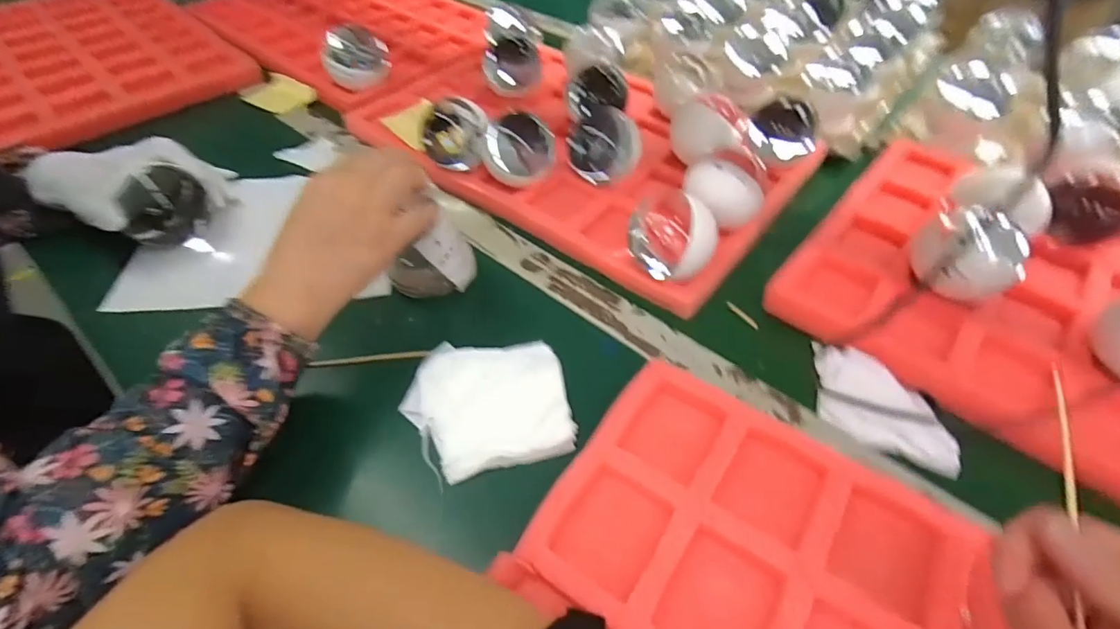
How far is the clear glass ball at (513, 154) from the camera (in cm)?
53.3
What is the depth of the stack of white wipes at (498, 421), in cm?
38.4
